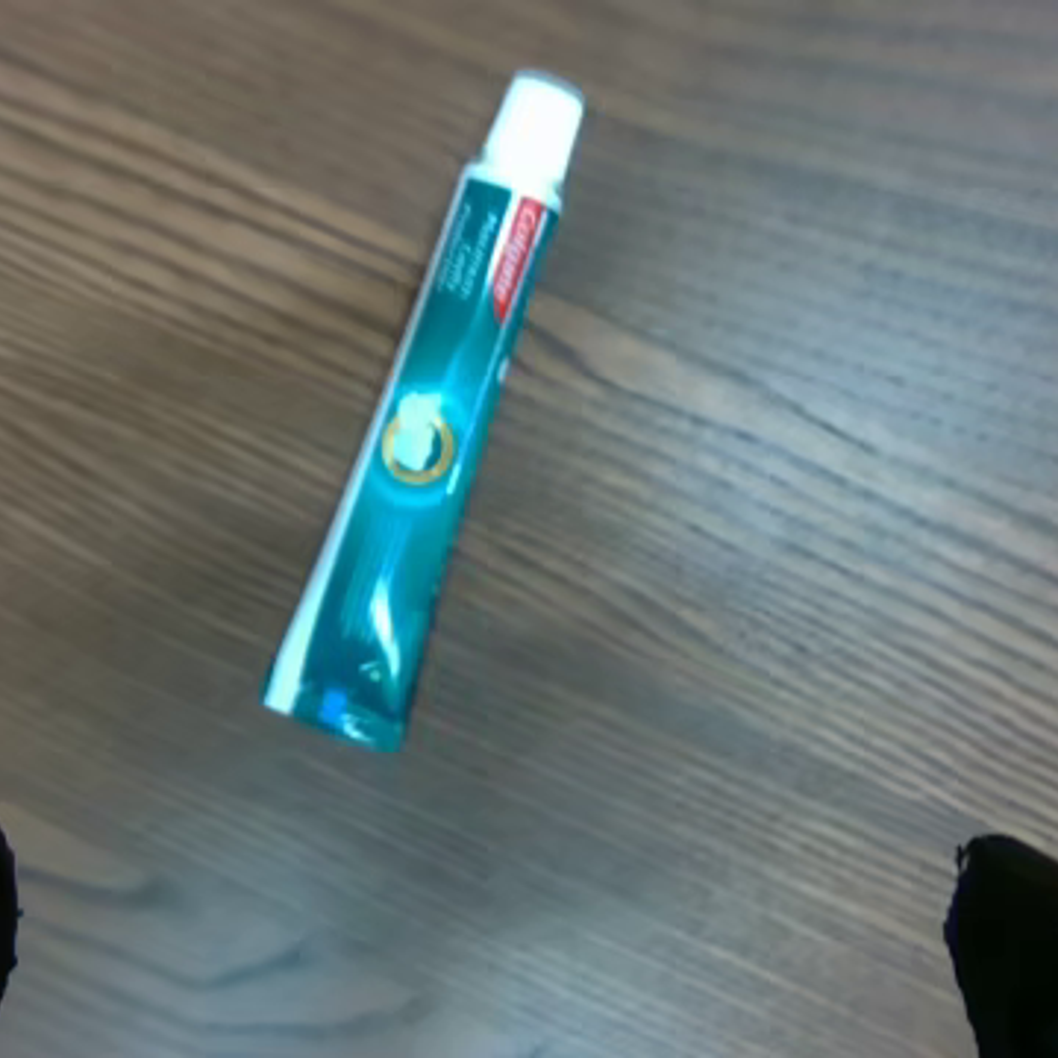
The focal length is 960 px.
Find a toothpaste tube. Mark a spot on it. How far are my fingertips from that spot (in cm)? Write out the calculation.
Where the fingertips would meet: pixel (481, 870), depth ≈ 9.5 cm
Toothpaste tube: pixel (342, 686), depth ≈ 21.2 cm
Ahead = object depth − fingertip depth = 21.2 − 9.5 = 11.7 cm
Right of the fingertips ≈ -3.2 cm
Down from the fingertips ≈ 0.0 cm
Straight-line distance = √(ahead² + right² + down²) = √(11.7² + (-3.2)² + 0.0²) = 12.1 cm
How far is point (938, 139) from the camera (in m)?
0.201
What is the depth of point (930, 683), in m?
0.211
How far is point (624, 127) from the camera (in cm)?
20.6
